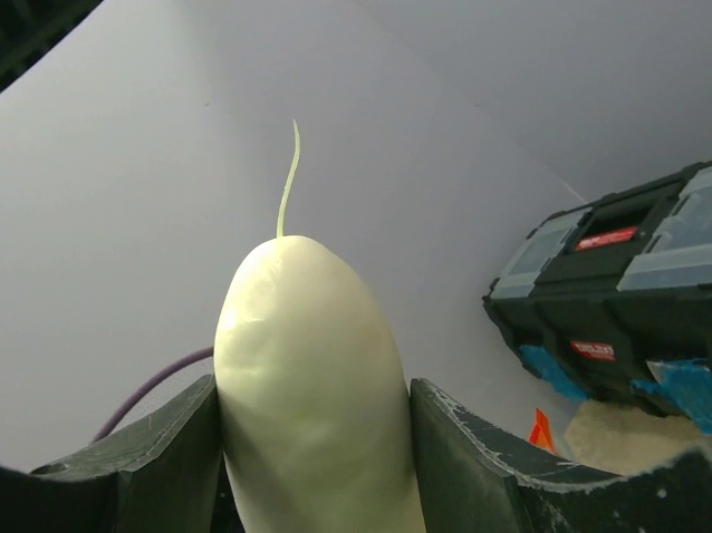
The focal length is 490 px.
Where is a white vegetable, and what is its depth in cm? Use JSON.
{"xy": [306, 360], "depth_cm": 12.1}
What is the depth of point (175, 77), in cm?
70.8
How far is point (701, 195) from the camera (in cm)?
40.5
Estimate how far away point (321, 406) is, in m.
0.12
